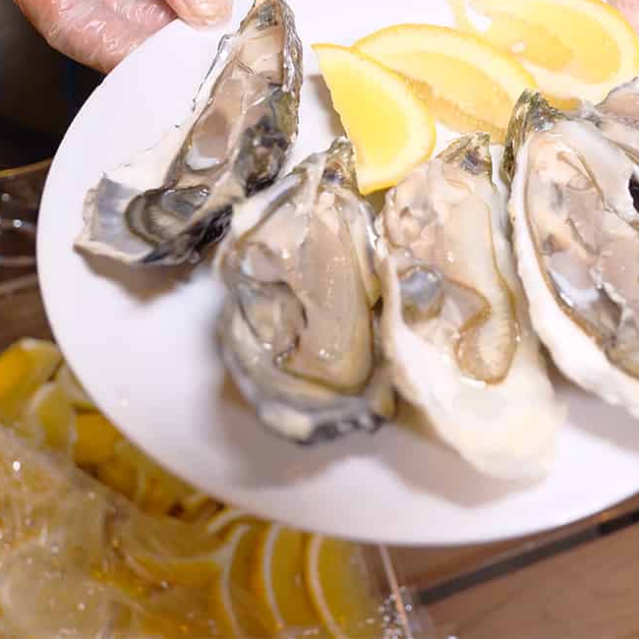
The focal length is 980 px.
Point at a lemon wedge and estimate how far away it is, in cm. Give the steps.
Pixel: (451, 74)
Edges: (369, 33), (513, 104)
Size in pixels = sqrt((513 - 369)^2 + (104 - 33)^2) = 161 px
Physical size ≈ 6.1 cm
Depth = focal length * physical size / size in pixels = 980 * 6.1 / 161 = 37.1 cm
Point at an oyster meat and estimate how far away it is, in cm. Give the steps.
Pixel: (463, 315)
Edges: (426, 163), (503, 478)
Size in pixels = sqrt((503 - 426)^2 + (478 - 163)^2) = 324 px
Physical size ≈ 10.5 cm
Depth = focal length * physical size / size in pixels = 980 * 10.5 / 324 = 31.8 cm
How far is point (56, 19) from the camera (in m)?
0.41
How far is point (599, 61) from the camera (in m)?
0.38
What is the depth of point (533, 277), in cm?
32.5
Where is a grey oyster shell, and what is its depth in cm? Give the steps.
Pixel: (307, 304)
Edges: (302, 162), (311, 440)
Size in pixels = sqrt((311 - 302)^2 + (440 - 162)^2) = 278 px
Physical size ≈ 8.8 cm
Depth = focal length * physical size / size in pixels = 980 * 8.8 / 278 = 31.0 cm
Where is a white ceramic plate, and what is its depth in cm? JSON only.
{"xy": [179, 311], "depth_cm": 31.4}
